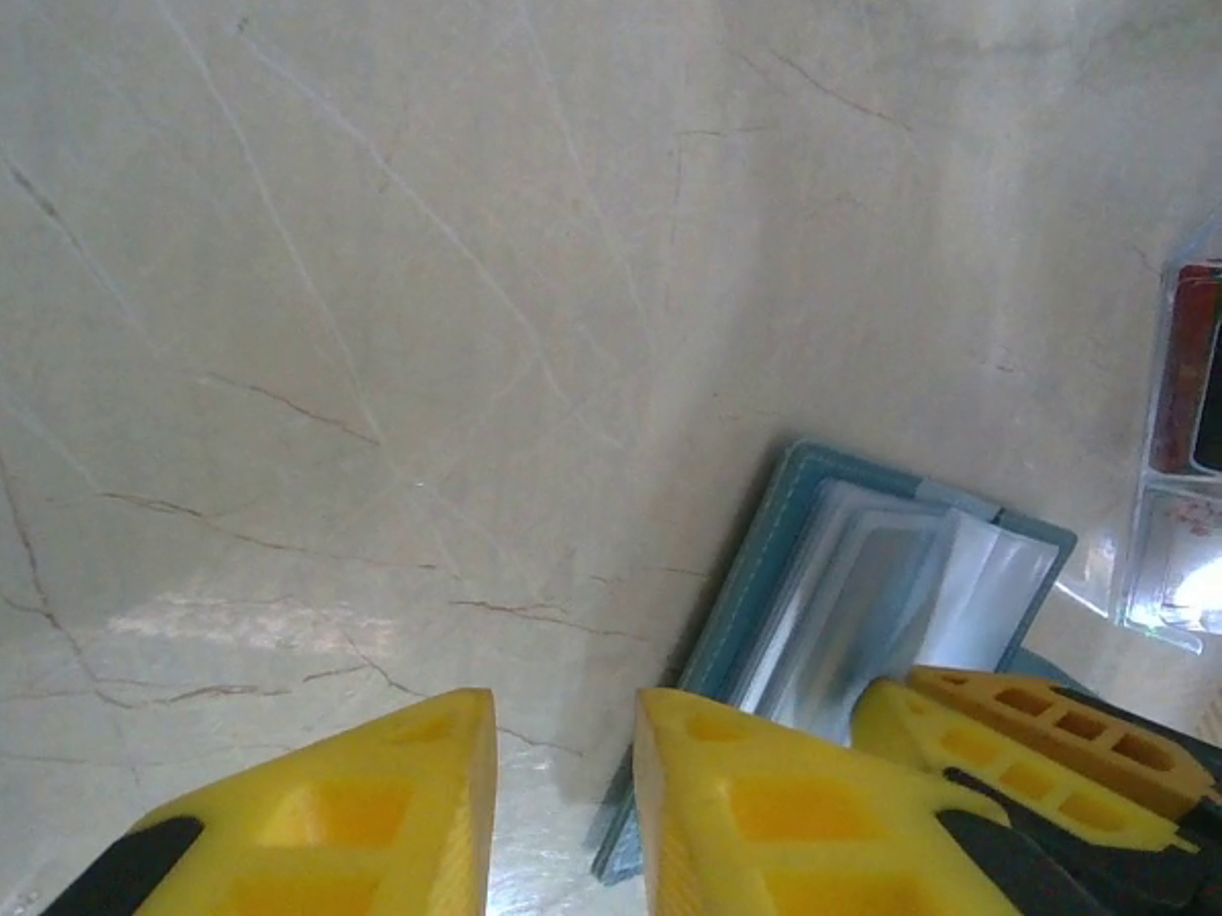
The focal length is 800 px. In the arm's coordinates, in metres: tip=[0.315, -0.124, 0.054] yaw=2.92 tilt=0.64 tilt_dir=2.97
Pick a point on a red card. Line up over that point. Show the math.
Red card: pixel (1196, 355)
Spot straight below the gripper: (416, 585)
Gap right in the image ≈ 0.265 m
Gap up in the image ≈ -0.015 m (measured parallel to the ground, though from here the point appears above the landing spot)
Image right, in the arm's axes = (cos(yaw), sin(yaw)) = (cos(2.92), sin(2.92)) = (-0.976, 0.220)
Image up, in the arm's axes = (-sin(yaw), cos(yaw)) = (-0.220, -0.976)
Move = gap right × image right + gap up × image up = 0.265 × (-0.976, 0.220) + (-0.015) × (-0.220, -0.976) = (-0.255, 0.073) m
New position = tip + move = (0.315, -0.124) + (-0.255, 0.073) = (0.060, -0.051) m
Length of the move = √((-0.255)² + 0.073²) = 0.265 m
Lined up already (within 0.02 m)? 0.265 ≥ 0.02, so no
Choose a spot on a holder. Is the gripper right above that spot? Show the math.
Holder: pixel (876, 580)
Spot straight below the gripper: (416, 585)
Gap right in the image ≈ 0.103 m
Gap up in the image ≈ -0.035 m
Image right, in the arm's axes = (cos(yaw), sin(yaw)) = (cos(2.92), sin(2.92)) = (-0.976, 0.220)
Image up, in the arm's axes = (-sin(yaw), cos(yaw)) = (-0.220, -0.976)
Move = gap right × image right + gap up × image up = 0.103 × (-0.976, 0.220) + (-0.035) × (-0.220, -0.976) = (-0.093, 0.057) m
New position = tip + move = (0.315, -0.124) + (-0.093, 0.057) = (0.222, -0.067) m
Length of the move = √((-0.093)² + 0.057²) = 0.109 m
Lined up (within 0.02 m)? 0.109 ≥ 0.02, so no
